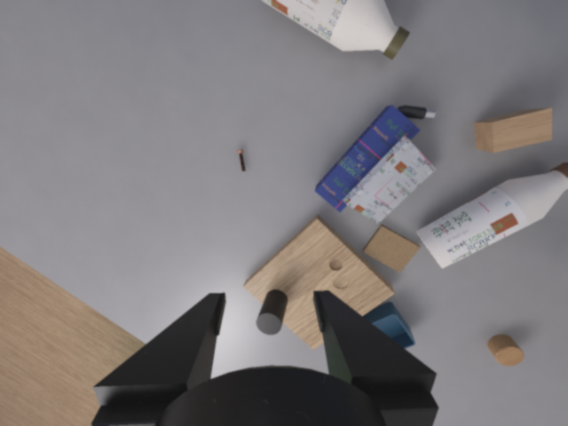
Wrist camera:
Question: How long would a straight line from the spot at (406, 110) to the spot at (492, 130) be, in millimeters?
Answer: 95 millimeters

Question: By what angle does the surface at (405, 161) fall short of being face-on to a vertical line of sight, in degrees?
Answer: 36°

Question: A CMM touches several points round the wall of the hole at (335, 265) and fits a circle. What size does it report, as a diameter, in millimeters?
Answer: 20 millimeters

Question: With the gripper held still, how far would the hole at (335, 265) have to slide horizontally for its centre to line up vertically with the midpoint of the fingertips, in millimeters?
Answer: 127 millimeters

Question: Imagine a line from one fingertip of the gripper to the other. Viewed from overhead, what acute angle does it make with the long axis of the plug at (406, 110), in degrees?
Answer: 7°

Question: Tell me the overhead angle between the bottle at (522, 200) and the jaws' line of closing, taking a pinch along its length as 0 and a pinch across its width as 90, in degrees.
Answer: 39°

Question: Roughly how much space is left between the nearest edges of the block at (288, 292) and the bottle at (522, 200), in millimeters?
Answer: 76 millimeters

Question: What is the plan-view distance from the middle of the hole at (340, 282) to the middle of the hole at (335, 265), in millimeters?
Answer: 30 millimeters

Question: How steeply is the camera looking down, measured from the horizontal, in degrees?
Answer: 69°

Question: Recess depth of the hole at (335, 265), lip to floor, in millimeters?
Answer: 7 millimeters

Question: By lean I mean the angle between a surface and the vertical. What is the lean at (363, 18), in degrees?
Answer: 60°

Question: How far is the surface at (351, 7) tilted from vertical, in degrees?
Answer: 85°

